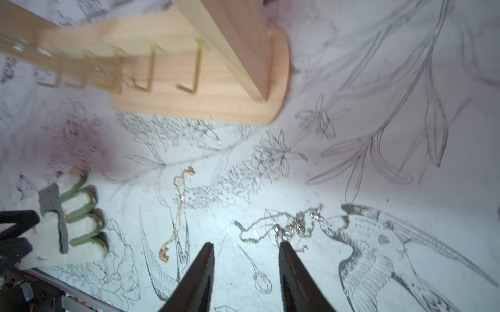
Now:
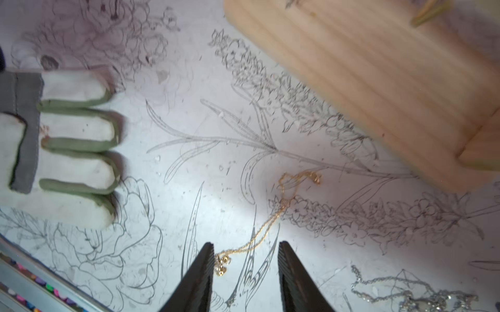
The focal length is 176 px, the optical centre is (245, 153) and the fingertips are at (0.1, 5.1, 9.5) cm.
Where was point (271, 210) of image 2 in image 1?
[176, 205]
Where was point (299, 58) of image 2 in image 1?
[156, 106]
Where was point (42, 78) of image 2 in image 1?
[57, 184]
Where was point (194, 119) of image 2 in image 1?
[124, 168]
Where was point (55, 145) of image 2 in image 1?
[70, 218]
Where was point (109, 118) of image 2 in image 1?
[85, 190]
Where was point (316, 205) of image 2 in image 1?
[198, 189]
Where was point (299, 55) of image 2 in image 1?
[155, 105]
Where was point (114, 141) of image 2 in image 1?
[92, 202]
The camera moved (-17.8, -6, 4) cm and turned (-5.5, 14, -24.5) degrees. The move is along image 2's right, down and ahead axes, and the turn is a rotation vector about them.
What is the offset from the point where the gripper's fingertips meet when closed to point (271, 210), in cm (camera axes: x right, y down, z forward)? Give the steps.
In image 1: (176, 205)
Lens distortion: small
Corrected for the turn = (176, 205) rotated by (5.5, -14, 24.5) degrees = (108, 147)
Parallax in x = 108 - 271 = -163 px
Pixels from centre = 108 - 245 = -137 px
Depth = (focal length * move right - pixels from centre * move ahead) / parallax = (176 * (-17.8) - (-137) * 4) / (-163) = (-3132.8 - (-548)) / (-163) = -2584.8 / (-163) = 15.9 cm
Right of the camera: about 2.3 cm
Down from the camera: about 4.8 cm
From the fingertips = (right, down, depth) - fingertips = (2.3, 4.8, 15.9) - (0.1, 5.1, 9.5) = (2.2, -0.3, 6.4) cm
If I closed now, would that point be between the fingertips? no
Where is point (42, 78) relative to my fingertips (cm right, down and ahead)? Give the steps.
In image 1: (57, 184)
Lens distortion: small
Corrected for the turn = (57, 184) rotated by (5.5, -14, 24.5) degrees = (-63, 50)
Parallax in x = -63 - 42 = -105 px
Pixels from centre = -63 - 245 = -308 px
Depth = (focal length * move right - pixels from centre * move ahead) / parallax = (176 * (-17.8) - (-308) * 4) / (-105) = (-3132.8 - (-1232)) / (-105) = -1900.8 / (-105) = 18.1 cm
Right of the camera: about -20.9 cm
Down from the camera: about -7.2 cm
From the fingertips = (right, down, depth) - fingertips = (-20.9, -7.2, 18.1) - (0.1, 5.1, 9.5) = (-21.0, -12.3, 8.6) cm
If I closed now, would that point be between the fingertips? no
